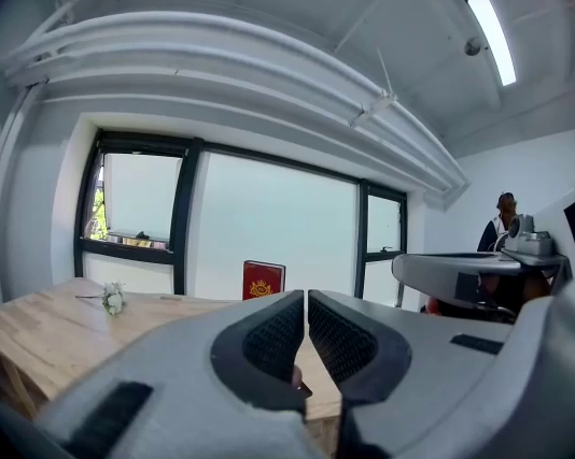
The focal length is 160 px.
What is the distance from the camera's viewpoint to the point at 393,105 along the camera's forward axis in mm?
735

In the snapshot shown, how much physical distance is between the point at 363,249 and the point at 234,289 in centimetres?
129.9

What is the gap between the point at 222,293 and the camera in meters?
1.223

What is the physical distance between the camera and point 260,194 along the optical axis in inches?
51.78

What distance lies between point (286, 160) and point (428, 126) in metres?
2.614

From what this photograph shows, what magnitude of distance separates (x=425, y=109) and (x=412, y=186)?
1.708m

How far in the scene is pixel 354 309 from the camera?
0.244ft

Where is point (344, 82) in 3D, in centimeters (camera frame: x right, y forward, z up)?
(29.8, 64.5, 80.8)

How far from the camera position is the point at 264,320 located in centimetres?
7.1

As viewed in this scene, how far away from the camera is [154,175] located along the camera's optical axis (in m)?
1.021

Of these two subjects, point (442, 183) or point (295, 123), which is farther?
point (442, 183)

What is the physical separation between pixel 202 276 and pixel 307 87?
1.474 meters

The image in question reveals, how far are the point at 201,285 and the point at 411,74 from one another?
135.10 inches

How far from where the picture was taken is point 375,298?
175.7cm

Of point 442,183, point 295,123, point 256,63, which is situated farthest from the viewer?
point 442,183

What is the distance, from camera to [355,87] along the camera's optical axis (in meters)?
0.664

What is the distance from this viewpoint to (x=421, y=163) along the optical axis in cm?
139.7

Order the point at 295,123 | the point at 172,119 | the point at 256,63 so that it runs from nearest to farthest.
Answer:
1. the point at 256,63
2. the point at 172,119
3. the point at 295,123

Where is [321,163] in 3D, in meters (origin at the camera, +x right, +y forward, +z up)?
(0.302, 1.365, 0.593)

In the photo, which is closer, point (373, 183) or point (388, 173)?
point (388, 173)

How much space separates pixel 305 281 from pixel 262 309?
4.788 feet

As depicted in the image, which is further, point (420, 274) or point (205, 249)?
point (205, 249)

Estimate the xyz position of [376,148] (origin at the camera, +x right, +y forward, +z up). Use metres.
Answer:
(0.864, 1.323, 0.781)
